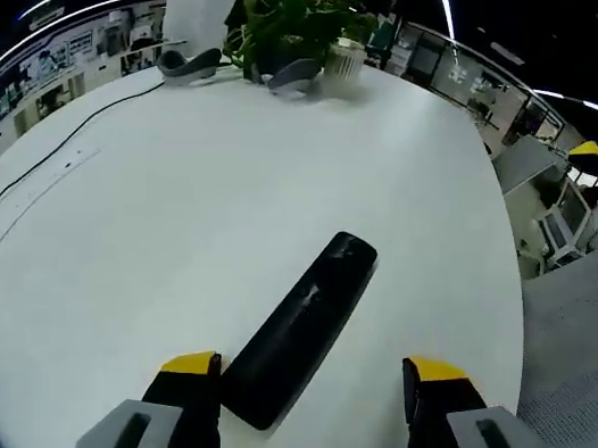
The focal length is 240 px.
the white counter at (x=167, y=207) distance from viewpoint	19.4 centimetres.
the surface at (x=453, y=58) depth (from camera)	390.5 centimetres.
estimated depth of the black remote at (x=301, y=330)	13.1 centimetres.
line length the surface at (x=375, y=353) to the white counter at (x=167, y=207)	20.5 centimetres.
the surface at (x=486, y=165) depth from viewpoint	44.2 centimetres.
